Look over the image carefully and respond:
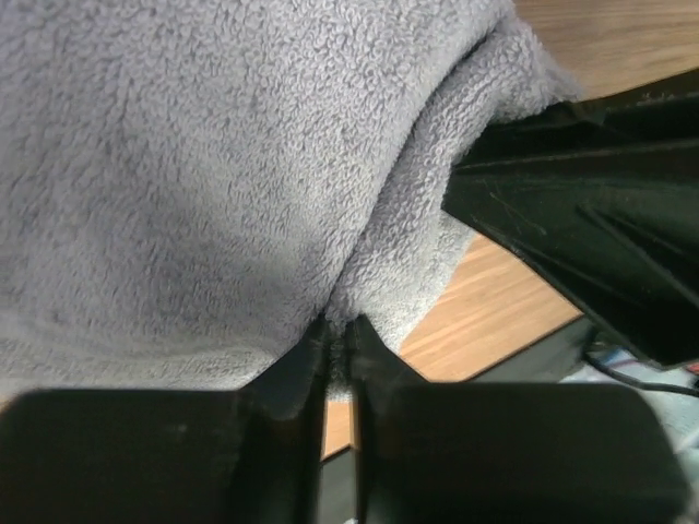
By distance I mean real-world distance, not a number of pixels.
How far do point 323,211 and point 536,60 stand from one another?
6.6 cm

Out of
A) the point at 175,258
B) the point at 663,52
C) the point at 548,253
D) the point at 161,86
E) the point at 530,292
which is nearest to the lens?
the point at 161,86

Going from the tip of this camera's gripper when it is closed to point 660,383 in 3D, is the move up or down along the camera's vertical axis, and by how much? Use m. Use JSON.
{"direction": "down", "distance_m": 0.087}

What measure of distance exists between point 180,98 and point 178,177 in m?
0.016

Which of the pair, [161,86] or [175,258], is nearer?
[161,86]

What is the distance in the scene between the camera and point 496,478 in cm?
3.0

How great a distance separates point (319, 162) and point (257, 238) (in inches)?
0.96

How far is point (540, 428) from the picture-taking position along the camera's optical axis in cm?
3.2

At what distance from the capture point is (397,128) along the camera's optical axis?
0.347 feet

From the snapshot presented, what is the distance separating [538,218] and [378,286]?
0.154 feet

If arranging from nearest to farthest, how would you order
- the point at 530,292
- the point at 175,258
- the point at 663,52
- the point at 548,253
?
the point at 175,258, the point at 548,253, the point at 663,52, the point at 530,292

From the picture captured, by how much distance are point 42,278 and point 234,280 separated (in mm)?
41

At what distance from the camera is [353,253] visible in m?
0.122

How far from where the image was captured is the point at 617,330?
0.121m

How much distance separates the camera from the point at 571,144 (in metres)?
0.114

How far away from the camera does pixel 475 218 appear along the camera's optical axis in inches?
4.75

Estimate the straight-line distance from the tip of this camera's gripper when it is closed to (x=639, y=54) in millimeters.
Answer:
160

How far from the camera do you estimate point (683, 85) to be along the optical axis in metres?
0.102

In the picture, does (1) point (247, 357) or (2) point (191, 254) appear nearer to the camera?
(2) point (191, 254)

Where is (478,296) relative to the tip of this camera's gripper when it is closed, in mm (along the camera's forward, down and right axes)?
(74, -2, 70)

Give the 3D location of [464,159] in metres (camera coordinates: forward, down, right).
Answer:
(0.117, -0.029, 0.031)

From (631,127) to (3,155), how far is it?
135mm

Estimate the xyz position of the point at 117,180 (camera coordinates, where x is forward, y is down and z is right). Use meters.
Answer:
(0.084, -0.016, -0.046)

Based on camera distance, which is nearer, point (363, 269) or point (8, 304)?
point (8, 304)

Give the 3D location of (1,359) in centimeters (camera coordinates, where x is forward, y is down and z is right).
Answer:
(9.6, 2.2, -7.9)

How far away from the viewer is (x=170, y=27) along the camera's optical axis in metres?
0.073

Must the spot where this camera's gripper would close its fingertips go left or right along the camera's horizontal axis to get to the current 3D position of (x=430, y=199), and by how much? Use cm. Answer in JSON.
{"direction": "right", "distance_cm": 2.5}
